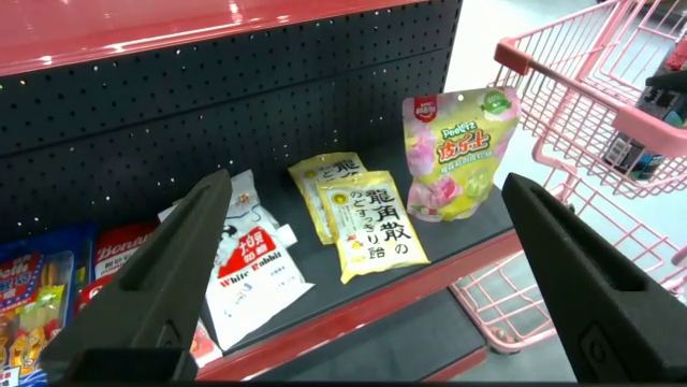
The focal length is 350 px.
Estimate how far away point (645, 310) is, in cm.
7.2
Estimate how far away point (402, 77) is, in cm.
63.3
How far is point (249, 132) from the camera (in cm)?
57.8
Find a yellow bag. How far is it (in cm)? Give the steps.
Position in the image: (373, 231)
Opposite edges: (333, 233), (406, 214)
Size in the image = sqrt((406 - 333)**2 + (233 - 214)**2) = 75 px
Physical size ~ 12.1 cm
Depth = focal length * physical size / size in the image = 350 * 12.1 / 75 = 56.5 cm
